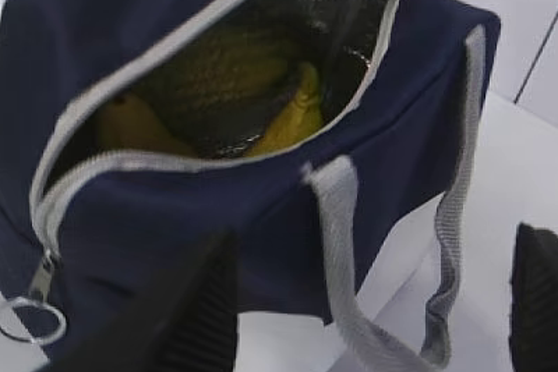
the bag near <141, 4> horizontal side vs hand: left
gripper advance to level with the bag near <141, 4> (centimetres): 17
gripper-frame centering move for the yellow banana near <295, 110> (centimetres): 5 to the left, then 10 down
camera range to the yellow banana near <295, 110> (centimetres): 44
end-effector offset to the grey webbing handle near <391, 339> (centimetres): 1 to the right, then 11 down, then 11 forward
